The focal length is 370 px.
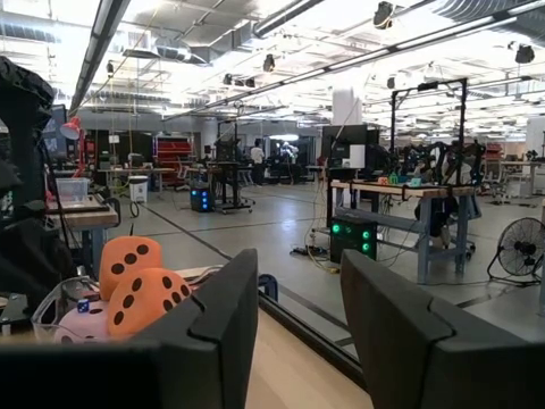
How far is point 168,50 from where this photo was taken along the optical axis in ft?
17.092

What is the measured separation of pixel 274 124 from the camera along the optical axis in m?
6.018

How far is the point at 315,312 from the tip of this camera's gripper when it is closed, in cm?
267.2

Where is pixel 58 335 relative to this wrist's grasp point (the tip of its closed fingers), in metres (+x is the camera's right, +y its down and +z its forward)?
(-0.274, 0.144, 0.342)

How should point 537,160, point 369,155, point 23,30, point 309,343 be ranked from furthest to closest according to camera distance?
point 537,160 → point 23,30 → point 369,155 → point 309,343

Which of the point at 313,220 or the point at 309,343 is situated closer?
the point at 309,343

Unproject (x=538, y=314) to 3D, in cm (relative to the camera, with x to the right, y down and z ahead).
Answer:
(182.1, 75.0, 251.8)

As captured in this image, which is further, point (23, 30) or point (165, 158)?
point (165, 158)

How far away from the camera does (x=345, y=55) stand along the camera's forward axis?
5.339m

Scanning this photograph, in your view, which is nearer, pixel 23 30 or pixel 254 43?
pixel 23 30

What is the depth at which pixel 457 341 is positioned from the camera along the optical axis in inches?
2.27

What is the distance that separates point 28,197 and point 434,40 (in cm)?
482.6

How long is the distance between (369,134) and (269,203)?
3230 millimetres

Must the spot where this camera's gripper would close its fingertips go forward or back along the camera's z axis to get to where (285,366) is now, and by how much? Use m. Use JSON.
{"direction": "forward", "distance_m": 0.399}

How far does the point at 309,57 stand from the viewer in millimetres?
5531

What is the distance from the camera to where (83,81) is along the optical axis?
4.977 meters

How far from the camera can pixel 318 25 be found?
15.092ft

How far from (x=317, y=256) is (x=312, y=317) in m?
1.416

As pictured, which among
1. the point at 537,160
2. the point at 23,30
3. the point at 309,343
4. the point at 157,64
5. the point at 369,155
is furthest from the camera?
the point at 157,64

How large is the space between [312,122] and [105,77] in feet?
10.762

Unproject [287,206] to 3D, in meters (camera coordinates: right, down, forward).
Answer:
(0.255, 0.026, 6.238)

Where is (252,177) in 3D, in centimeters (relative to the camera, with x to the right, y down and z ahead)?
(-33.6, -44.8, 618.5)

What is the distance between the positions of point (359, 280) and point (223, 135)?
20.126 ft

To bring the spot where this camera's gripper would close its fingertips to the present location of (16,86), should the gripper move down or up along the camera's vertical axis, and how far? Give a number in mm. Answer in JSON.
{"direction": "up", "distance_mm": 197}

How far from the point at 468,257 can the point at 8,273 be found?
3962 millimetres

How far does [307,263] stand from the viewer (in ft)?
12.231

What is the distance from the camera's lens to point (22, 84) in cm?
56.6
